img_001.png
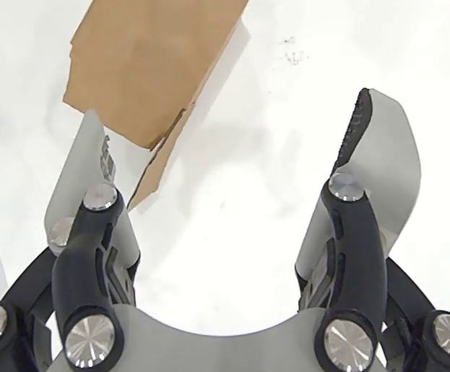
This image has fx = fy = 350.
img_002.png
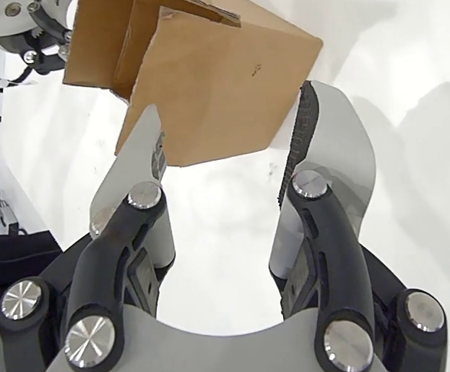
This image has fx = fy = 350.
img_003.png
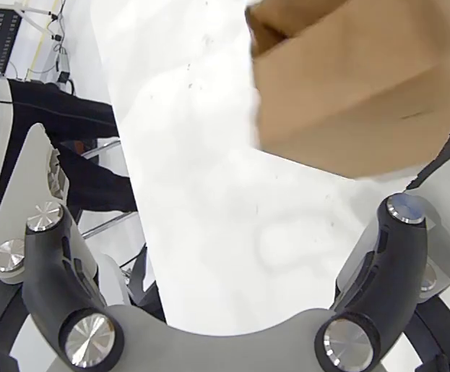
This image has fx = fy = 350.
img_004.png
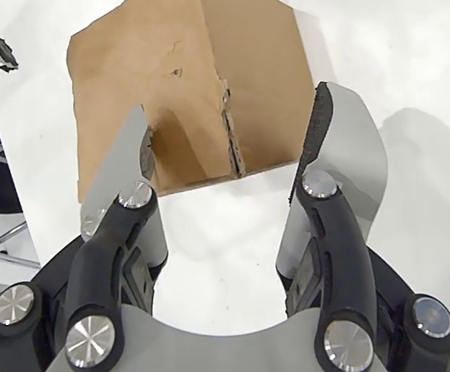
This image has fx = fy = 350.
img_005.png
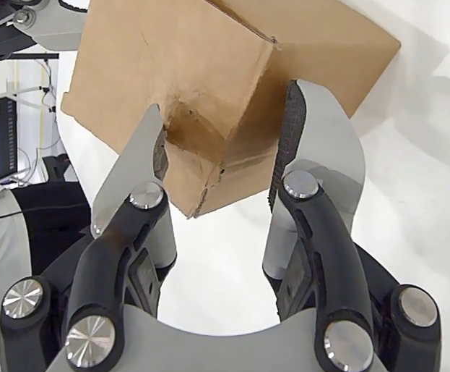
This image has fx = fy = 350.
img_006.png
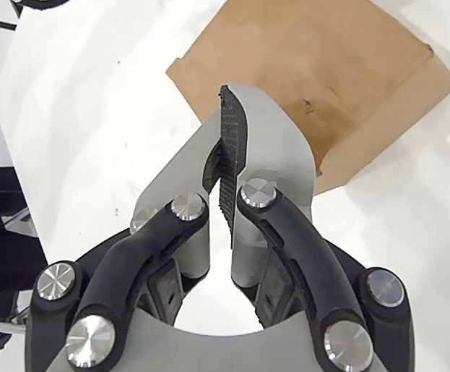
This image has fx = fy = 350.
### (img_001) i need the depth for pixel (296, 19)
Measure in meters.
That's 0.266 meters.

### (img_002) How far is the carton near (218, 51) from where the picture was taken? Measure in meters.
Around 0.141 meters.

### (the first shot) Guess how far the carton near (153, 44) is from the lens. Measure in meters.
It's about 0.195 meters away.

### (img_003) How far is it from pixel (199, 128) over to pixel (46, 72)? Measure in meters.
The distance is about 3.150 meters.

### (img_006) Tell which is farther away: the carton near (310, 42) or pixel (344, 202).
Pixel (344, 202) is the farther one.

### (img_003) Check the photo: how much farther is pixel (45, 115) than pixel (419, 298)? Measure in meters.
Close to 0.821 meters.

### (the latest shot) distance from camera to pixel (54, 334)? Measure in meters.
Around 0.073 meters.

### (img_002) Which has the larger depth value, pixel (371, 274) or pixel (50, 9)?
Looks like pixel (50, 9).

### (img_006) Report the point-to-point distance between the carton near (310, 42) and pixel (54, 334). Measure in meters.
Roughly 0.112 meters in a straight line.

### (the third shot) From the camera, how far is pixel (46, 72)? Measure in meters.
Approximately 2.916 meters.

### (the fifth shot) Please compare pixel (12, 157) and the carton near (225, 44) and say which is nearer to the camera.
The carton near (225, 44) is the nearer one.

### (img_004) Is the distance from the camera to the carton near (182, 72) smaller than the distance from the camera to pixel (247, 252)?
yep

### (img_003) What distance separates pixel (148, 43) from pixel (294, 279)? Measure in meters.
~0.318 meters

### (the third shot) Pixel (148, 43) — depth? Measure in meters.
It's roughly 0.409 meters from the lens.

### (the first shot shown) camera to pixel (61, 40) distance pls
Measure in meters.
0.272 meters.

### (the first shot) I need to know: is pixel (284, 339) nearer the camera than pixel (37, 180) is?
yep

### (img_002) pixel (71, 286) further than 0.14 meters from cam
nope

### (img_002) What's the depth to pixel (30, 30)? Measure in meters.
About 0.232 meters from the camera.

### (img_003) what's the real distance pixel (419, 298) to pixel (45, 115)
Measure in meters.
Roughly 0.992 meters in a straight line.

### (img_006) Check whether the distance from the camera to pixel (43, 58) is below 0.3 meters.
nope

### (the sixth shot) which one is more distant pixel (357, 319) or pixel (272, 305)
That's pixel (272, 305).

